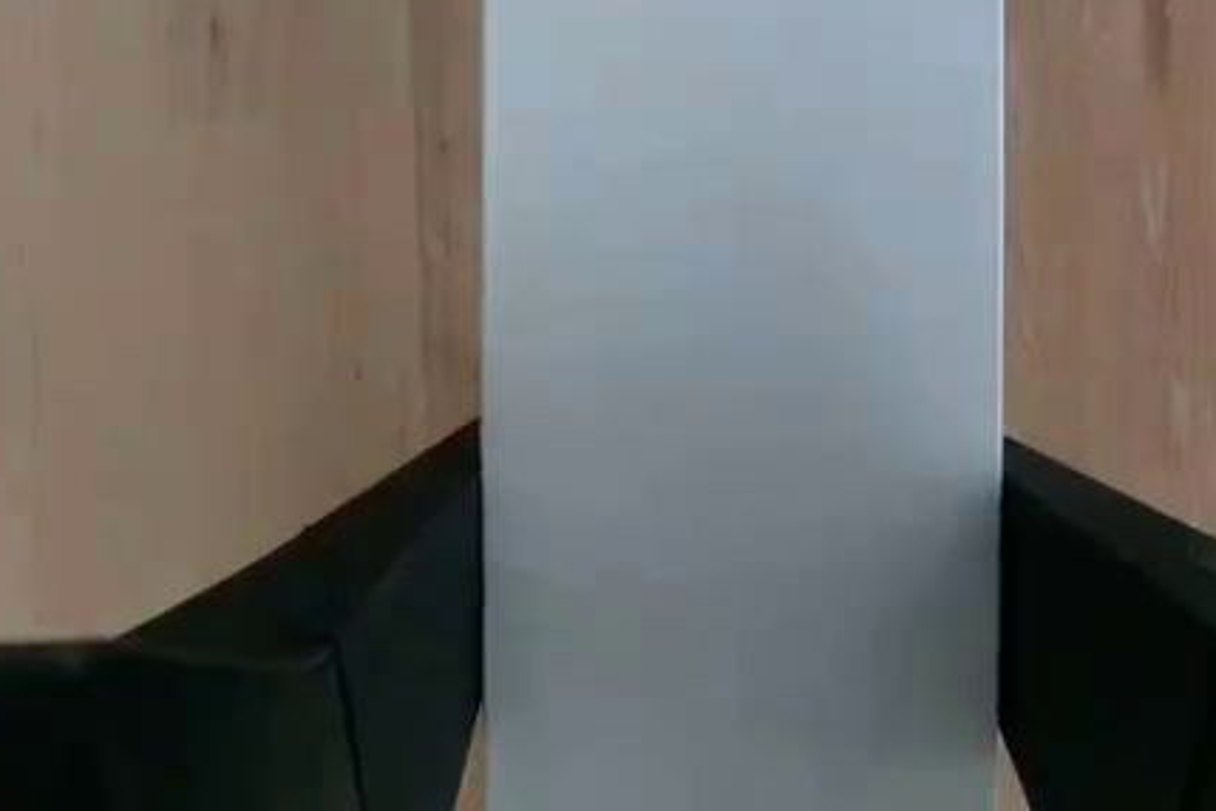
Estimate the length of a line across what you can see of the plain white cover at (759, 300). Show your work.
Real span: about 4.9 cm
Opposite edges: (488, 300), (999, 300)
Span in pixels = 999 - 488 = 511 px
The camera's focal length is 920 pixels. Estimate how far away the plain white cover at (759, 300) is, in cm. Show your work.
Depth = focal length * real span / span in pixels = 920 * 4.9 / 511 = 8.8 cm
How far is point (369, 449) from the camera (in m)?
0.15
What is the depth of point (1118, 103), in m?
0.14
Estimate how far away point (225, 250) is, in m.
0.15
